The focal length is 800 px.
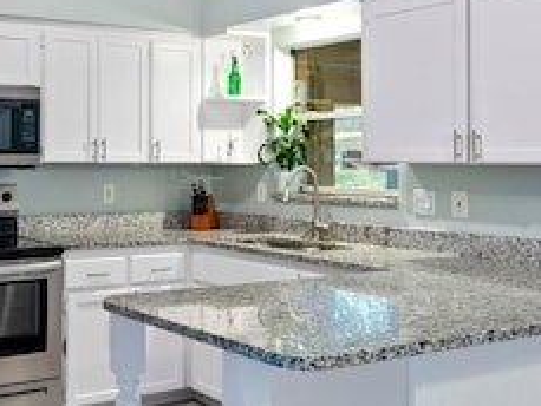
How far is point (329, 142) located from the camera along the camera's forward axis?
449cm

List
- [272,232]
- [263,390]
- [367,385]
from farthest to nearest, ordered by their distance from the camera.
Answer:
[272,232]
[367,385]
[263,390]

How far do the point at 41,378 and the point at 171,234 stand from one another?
1.08m

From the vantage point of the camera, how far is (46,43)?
3.94m

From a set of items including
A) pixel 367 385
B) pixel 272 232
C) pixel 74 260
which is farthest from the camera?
pixel 272 232

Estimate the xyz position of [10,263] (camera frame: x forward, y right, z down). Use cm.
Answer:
(349, -117, 28)

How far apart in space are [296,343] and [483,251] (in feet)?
6.37

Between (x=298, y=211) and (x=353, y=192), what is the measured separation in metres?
0.33

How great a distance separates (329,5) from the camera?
386 cm

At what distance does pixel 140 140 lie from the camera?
4314 mm

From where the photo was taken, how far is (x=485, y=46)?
3.24 meters

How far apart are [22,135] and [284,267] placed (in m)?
1.42

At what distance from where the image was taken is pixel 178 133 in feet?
14.6

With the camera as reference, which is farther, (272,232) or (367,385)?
(272,232)

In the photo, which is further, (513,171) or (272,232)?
(272,232)

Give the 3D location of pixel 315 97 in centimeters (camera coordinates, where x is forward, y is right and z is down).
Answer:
(459, 23, -59)

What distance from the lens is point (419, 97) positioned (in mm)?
3479

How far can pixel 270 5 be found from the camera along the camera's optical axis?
410 centimetres

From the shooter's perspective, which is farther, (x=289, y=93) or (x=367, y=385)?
(x=289, y=93)

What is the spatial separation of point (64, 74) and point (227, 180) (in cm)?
134

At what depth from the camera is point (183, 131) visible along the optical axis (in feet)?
14.6

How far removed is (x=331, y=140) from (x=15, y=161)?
5.61 ft

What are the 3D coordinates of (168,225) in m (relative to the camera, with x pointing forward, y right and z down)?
(4.79, -0.62, 0.13)
